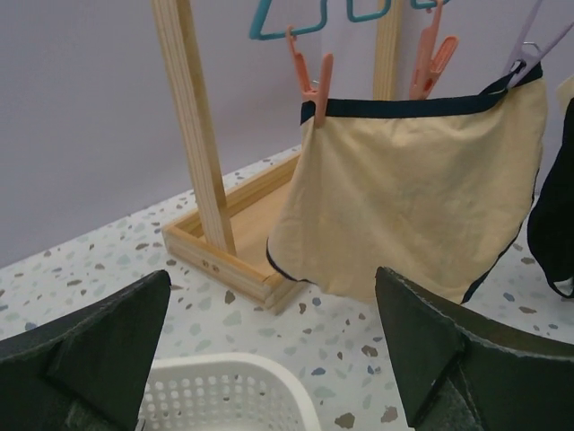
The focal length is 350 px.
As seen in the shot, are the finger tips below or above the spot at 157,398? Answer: The finger tips appear above the spot at 157,398 in the shot.
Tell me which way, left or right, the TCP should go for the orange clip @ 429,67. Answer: The answer is right.
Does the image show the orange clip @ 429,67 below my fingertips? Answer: No.
